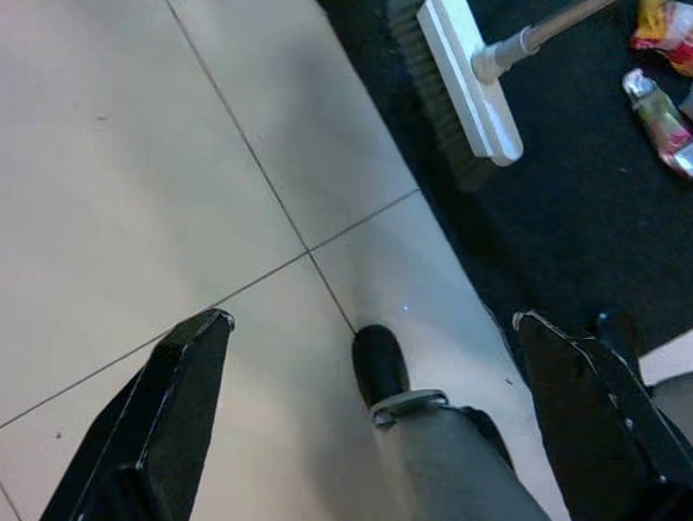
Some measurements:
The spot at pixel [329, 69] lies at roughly 0.654 m from the camera.
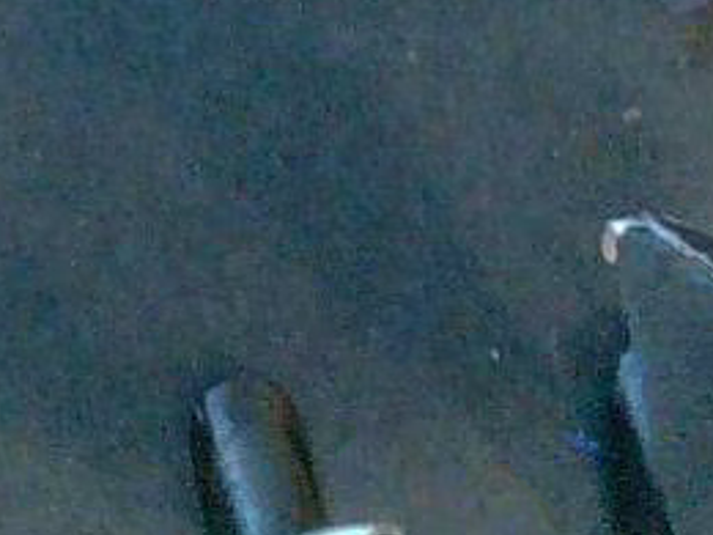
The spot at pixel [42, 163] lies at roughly 0.644 m from the camera.
